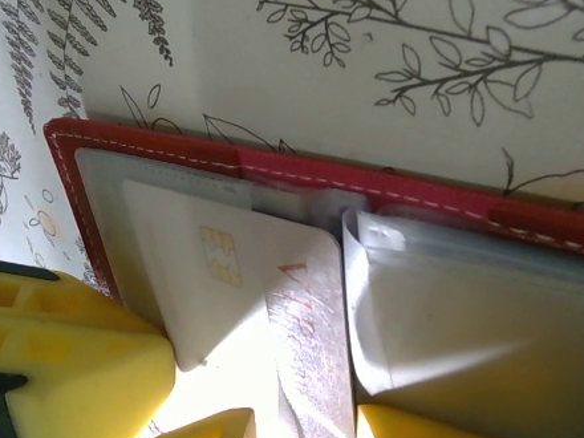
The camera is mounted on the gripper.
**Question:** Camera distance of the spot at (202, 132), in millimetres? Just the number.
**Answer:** 96

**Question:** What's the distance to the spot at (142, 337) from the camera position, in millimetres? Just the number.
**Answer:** 122

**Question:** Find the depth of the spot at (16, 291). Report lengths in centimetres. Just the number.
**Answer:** 12.5

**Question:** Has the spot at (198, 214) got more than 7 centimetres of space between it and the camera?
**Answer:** yes

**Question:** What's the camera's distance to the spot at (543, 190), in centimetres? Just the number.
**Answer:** 6.1

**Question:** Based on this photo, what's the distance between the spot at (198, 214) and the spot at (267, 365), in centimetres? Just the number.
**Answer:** 3.4

